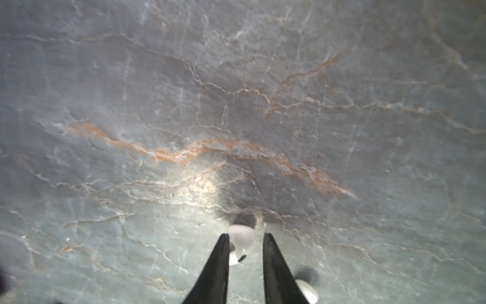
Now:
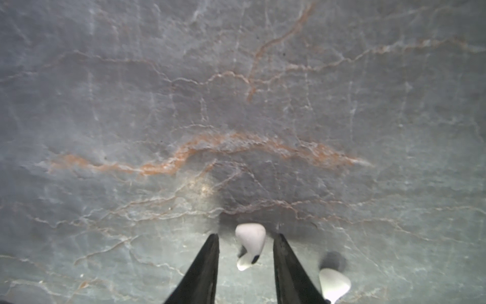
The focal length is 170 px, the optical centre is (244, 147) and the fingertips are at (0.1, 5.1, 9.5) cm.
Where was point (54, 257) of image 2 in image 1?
[44, 215]
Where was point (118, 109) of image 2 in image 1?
[147, 94]
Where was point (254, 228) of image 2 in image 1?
[245, 230]
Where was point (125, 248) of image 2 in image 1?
[118, 222]
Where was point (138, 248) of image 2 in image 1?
[131, 225]
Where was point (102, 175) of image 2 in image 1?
[115, 150]
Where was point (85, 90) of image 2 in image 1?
[121, 70]
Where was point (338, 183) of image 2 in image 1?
[326, 207]
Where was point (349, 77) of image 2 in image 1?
[354, 121]
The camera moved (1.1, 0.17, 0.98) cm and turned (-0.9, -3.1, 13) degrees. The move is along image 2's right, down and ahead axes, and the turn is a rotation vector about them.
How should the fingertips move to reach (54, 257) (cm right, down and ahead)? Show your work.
In image 1: (44, 215)
Lens distortion: small
Without the rotation = (44, 215) rotated by (0.9, 3.1, -13) degrees = (84, 248)
Shift in x = 84 - 54 = 30 px
Pixels from centre = 84 - 244 = -160 px
Depth = (focal length * move right - pixels from centre * move ahead) / shift = (170 * 1.1 - (-160) * 0.98) / 30 = (187 - (-156.8)) / 30 = 343.8 / 30 = 11.5 cm
Right of the camera ≈ -12.9 cm
Down from the camera ≈ 6.9 cm
Offset = (right, down, depth) - fingertips = (-12.9, 6.9, 11.5) - (0.1, 5.1, 9.5) = (-13.0, 1.8, 2.0) cm
Between the fingers? no
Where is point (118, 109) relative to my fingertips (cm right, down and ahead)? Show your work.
In image 1: (147, 94)
Lens distortion: small
Without the rotation = (147, 94) rotated by (0.9, 3.1, -13) degrees = (149, 114)
Shift in x = 149 - 118 = 31 px
Pixels from centre = 149 - 244 = -95 px
Depth = (focal length * move right - pixels from centre * move ahead) / shift = (170 * 1.1 - (-95) * 0.98) / 31 = (187 - (-93.1)) / 31 = 280.1 / 31 = 9.0 cm
Right of the camera = (x - centre x) * depth / focal length = (118 - 244) * 9.0 / 170 = -6.7 cm
Down from the camera = (y - centre y) * depth / focal length = (109 - 147) * 9.0 / 170 = -2.0 cm
Offset = (right, down, depth) - fingertips = (-6.7, -2.0, 9.0) - (0.1, 5.1, 9.5) = (-6.8, -7.1, -0.5) cm
Between the fingers? no
